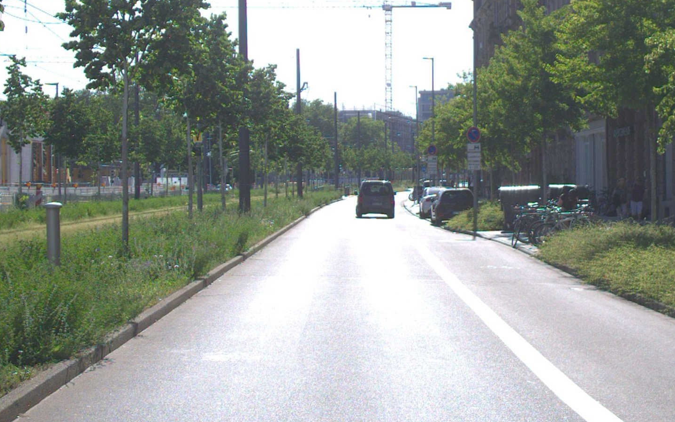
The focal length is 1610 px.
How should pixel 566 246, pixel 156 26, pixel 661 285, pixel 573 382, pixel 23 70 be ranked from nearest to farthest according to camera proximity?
1. pixel 573 382
2. pixel 661 285
3. pixel 156 26
4. pixel 566 246
5. pixel 23 70

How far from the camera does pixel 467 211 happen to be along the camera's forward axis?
63.4 metres

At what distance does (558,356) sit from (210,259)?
10.1 meters

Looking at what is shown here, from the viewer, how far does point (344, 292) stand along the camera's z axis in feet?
76.9

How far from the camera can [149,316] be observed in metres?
16.5

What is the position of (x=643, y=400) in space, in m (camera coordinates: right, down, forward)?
(2.30, 1.41, 12.04)

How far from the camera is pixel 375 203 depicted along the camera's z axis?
7744 cm

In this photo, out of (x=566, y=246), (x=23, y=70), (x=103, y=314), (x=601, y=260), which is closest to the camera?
(x=103, y=314)

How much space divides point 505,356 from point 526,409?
3894 millimetres

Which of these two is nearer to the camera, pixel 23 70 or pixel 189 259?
pixel 189 259

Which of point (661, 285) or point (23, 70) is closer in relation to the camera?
point (661, 285)

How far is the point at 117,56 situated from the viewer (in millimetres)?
24439

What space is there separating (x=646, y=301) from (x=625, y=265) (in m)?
3.04

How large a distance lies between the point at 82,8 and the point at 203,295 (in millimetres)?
5627

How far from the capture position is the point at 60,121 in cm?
6482

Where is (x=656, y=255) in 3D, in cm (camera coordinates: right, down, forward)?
(503, 69, 2522)

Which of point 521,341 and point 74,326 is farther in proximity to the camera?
point 521,341

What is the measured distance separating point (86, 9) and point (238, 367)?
1222cm

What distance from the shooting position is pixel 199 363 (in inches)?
554

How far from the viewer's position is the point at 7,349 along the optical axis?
12.0 m

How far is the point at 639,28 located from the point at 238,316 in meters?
16.9

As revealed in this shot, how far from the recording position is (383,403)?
38.1 ft

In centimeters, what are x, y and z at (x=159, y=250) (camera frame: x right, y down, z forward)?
(-278, 61, 2517)
